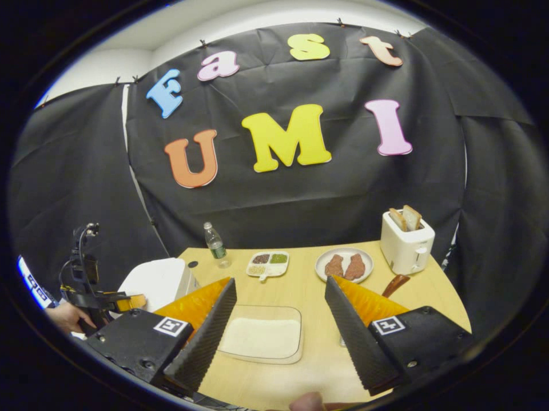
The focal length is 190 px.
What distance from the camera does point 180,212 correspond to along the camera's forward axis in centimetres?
96.0

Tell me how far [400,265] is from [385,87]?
0.884 metres

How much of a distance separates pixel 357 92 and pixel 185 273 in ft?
3.448

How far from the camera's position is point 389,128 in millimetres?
650

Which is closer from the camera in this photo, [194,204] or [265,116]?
[265,116]

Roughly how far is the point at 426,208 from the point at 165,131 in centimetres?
146.9

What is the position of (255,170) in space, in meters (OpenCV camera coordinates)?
(-0.089, -0.182, 0.841)

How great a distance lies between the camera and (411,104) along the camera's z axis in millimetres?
569

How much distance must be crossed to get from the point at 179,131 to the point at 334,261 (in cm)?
101.9

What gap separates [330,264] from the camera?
60.5cm

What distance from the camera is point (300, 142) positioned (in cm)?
76.8

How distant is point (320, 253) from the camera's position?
0.707m

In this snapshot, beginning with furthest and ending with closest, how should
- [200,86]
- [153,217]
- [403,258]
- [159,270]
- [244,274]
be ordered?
[153,217] > [200,86] > [244,274] > [159,270] > [403,258]

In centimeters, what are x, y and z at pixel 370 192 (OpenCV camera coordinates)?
(43.8, -7.2, 75.9)

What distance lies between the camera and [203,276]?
0.678 meters

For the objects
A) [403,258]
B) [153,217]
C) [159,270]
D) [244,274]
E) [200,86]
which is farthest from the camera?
[153,217]

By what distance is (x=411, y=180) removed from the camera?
689mm

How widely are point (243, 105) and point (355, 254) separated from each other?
0.885 m

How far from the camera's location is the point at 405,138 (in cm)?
64.1

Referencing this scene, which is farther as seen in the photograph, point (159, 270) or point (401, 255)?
point (159, 270)

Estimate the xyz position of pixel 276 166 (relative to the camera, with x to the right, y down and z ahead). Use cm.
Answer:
(0.9, -19.8, 81.9)

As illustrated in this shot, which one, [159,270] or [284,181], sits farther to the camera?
[284,181]

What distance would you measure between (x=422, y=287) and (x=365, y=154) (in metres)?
0.644
